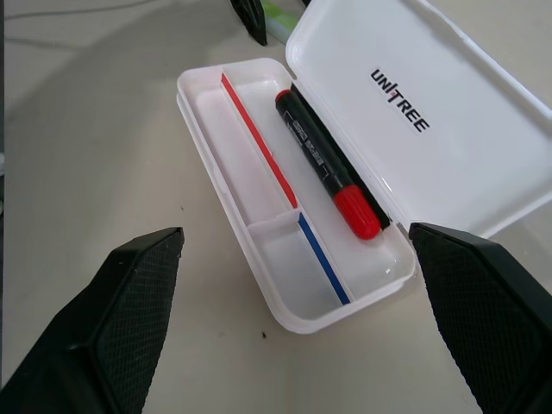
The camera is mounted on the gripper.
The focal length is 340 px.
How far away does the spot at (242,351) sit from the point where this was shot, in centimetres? 17 centimetres.
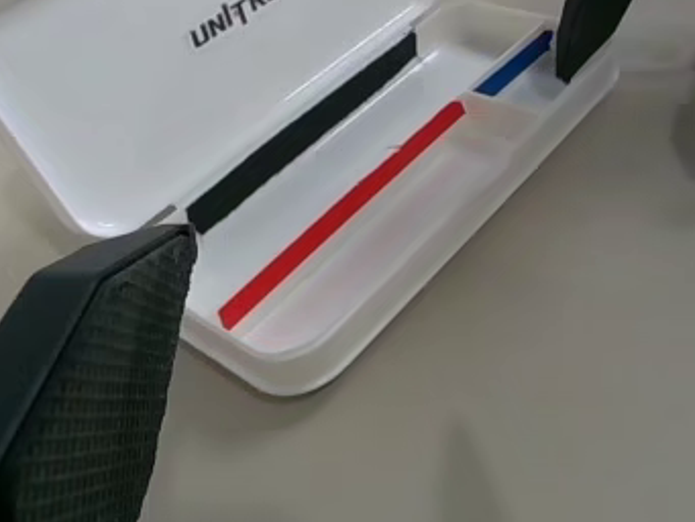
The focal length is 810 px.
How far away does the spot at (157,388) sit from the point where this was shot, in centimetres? 9 centimetres.
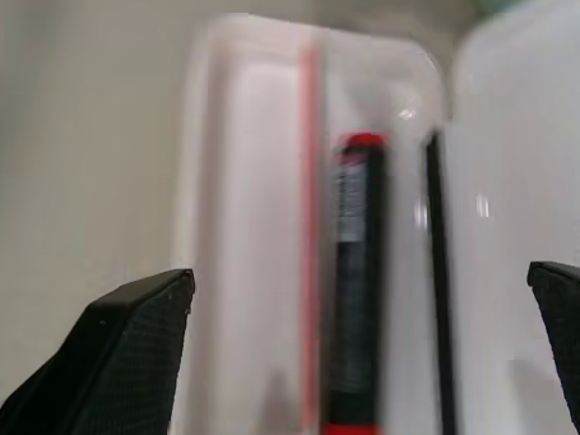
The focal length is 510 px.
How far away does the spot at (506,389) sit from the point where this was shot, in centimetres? 15 centimetres.
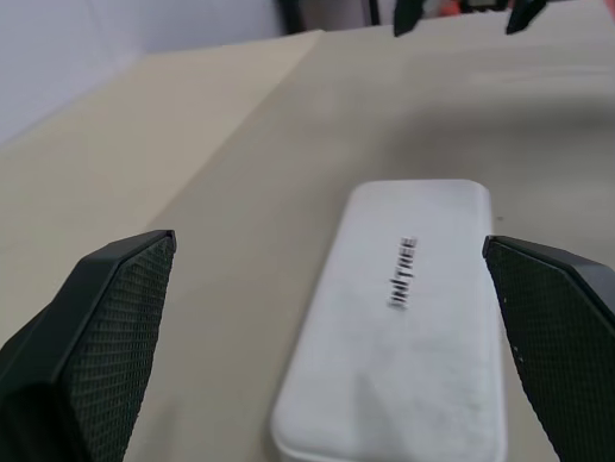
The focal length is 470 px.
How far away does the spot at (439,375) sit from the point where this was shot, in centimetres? 18 centimetres.
